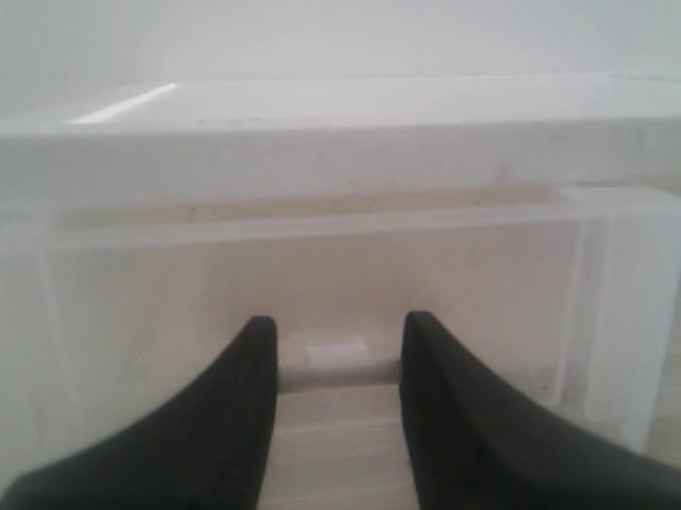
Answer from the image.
Query: Estimate the camera's range to the spot at pixel (238, 414). Tell me briefly.
Result: Depth: 8.8cm.
Query: What's the camera-distance offset of the spot at pixel (333, 54) beyond the spot at pixel (427, 159)? Tell me briefly.
Result: Around 22.2cm, I think.
Query: Which one's nearer, the spot at pixel (518, 74) or the spot at pixel (475, 490)? Tell me briefly.
Result: The spot at pixel (475, 490), it seems.
Query: What distance separates the spot at pixel (158, 87) from the camera? Tell me briefly.
Result: That's 33.0cm.
Query: Between the spot at pixel (610, 31) and the spot at pixel (238, 414), what's the distance? Tell me briefly.
Result: Roughly 40.3cm.
